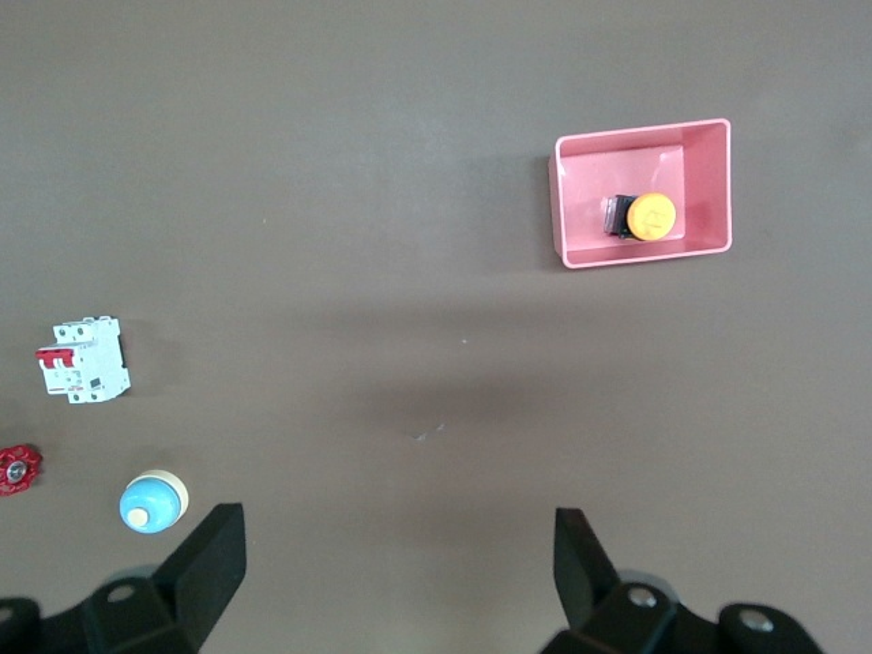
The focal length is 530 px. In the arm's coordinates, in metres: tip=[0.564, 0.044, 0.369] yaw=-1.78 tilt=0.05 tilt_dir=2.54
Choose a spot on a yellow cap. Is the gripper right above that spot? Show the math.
Yellow cap: pixel (651, 210)
Where the gripper would land: (432, 328)
Offset right in the image ~ 0.182 m
Offset up in the image ~ 0.109 m
Image right, in the arm's axes = (cos(yaw), sin(yaw)) = (cos(-1.78), sin(-1.78)) = (-0.208, -0.978)
Image up, in the arm's axes = (-sin(yaw), cos(yaw)) = (0.978, -0.208)
Move = offset right * image right + offset up * image up = 0.182 * (-0.208, -0.978) + 0.109 * (0.978, -0.208) = (0.069, -0.201) m
Goal = tip + move = (0.564, 0.044) + (0.069, -0.201) = (0.633, -0.157) m
Length of the move = sqrt(0.069**2 + (-0.201)**2) = 0.213 m
Lined up (within 0.02 m)? 0.213 >= 0.02, so no
